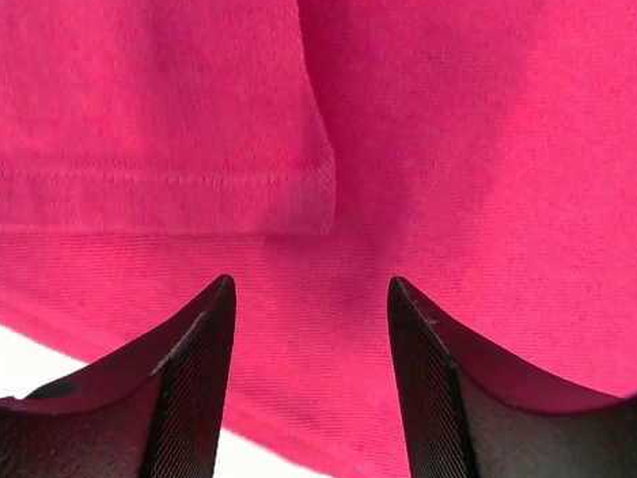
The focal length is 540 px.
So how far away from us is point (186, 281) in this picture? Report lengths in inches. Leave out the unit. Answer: 7.0
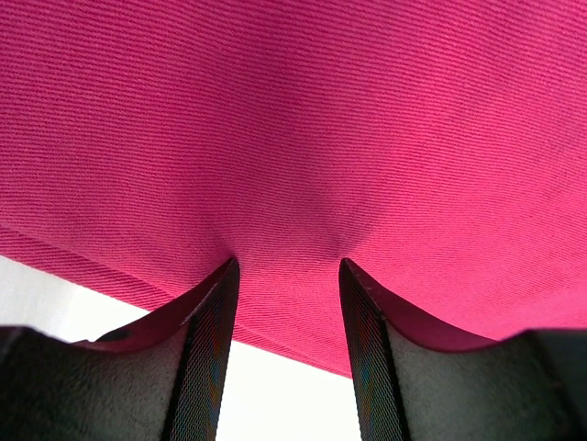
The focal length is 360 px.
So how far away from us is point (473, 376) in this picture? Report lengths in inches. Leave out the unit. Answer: 1.9
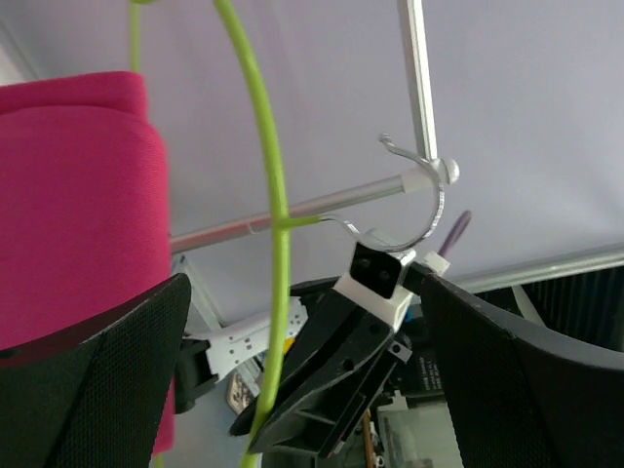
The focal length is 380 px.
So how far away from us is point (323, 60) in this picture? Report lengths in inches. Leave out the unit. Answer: 23.0
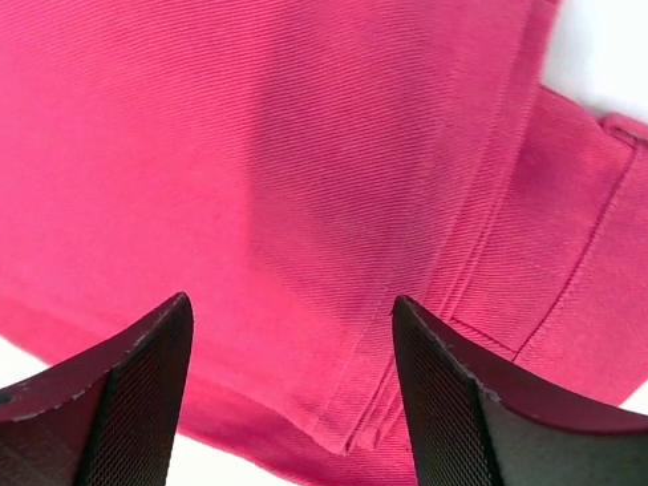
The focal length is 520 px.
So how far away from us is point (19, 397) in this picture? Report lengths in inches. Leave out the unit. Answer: 2.9
